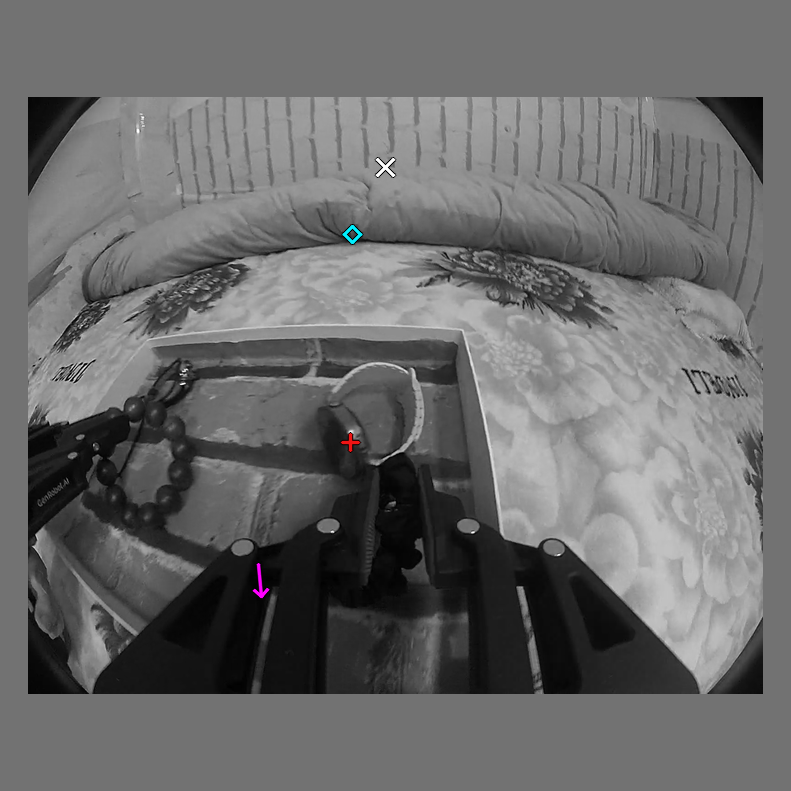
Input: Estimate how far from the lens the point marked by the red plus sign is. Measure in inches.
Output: 5.5 in
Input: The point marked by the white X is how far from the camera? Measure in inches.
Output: 19.9 in
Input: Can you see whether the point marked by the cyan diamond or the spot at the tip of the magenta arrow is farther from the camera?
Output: the point marked by the cyan diamond
